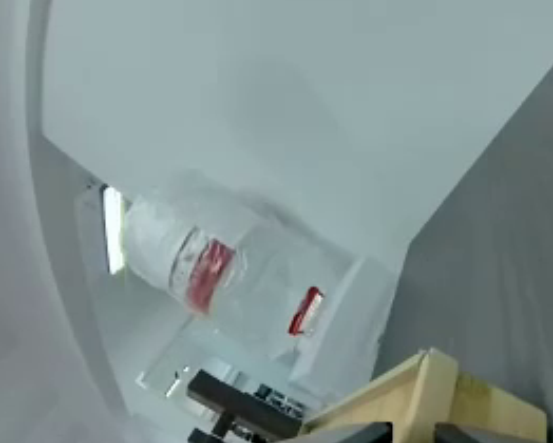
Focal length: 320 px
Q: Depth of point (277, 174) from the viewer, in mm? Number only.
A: 785
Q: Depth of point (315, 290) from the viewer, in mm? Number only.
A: 626
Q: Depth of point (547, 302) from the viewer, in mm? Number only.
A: 143
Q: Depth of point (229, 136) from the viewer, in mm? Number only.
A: 804
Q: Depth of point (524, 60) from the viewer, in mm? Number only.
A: 418
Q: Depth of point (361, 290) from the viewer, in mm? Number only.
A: 590
